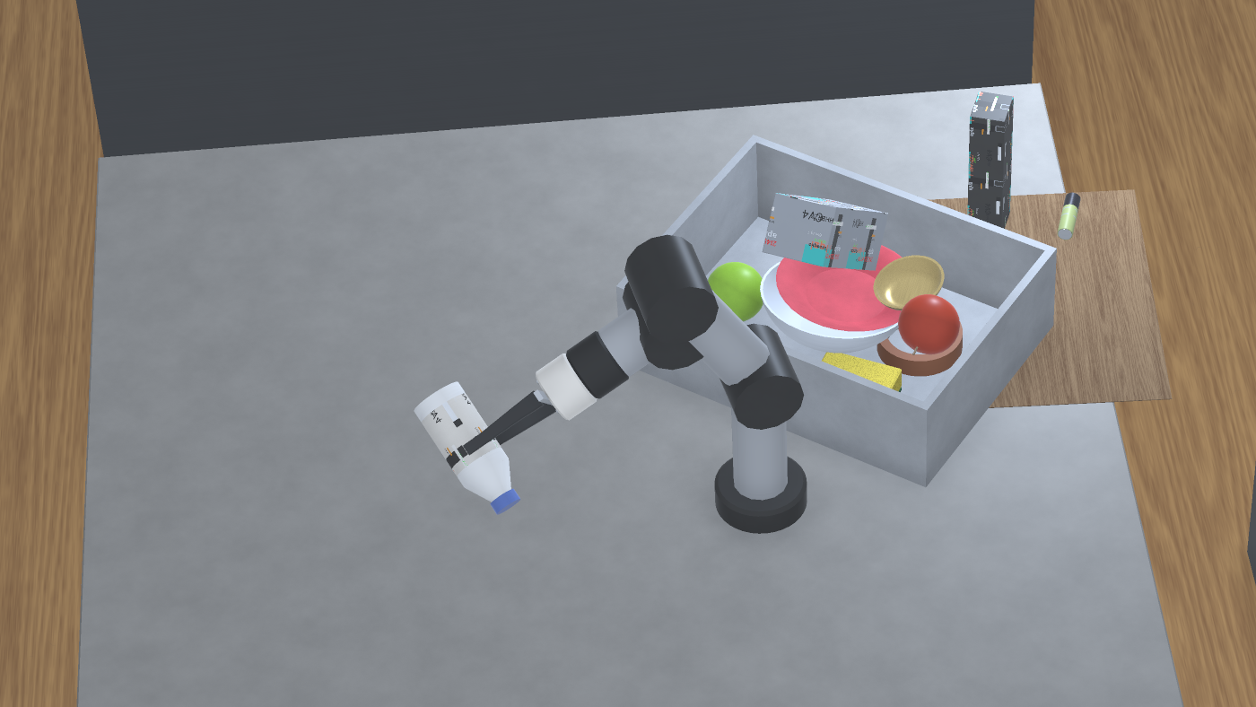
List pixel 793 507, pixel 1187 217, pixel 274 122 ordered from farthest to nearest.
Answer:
pixel 1187 217
pixel 274 122
pixel 793 507

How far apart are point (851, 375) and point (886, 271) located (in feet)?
0.682

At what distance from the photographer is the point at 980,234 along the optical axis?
450.0 cm

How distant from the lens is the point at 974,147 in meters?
4.566

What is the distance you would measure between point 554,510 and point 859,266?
0.444 m

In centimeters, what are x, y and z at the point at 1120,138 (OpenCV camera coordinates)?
(76.6, -33.4, 612.8)

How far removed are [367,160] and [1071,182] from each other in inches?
63.11

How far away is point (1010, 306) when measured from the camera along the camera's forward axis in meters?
4.394

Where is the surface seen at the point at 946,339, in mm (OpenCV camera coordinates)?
(353, -15, 4385)

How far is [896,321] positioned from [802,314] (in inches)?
4.19

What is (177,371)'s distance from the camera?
455.0 cm

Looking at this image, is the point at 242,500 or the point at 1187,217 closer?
the point at 242,500

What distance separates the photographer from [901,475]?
4.374 metres

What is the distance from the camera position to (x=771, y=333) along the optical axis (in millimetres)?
4231

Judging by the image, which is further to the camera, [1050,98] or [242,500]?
[1050,98]

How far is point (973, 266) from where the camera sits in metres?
4.539

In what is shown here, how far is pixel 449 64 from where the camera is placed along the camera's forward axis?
4.930 m
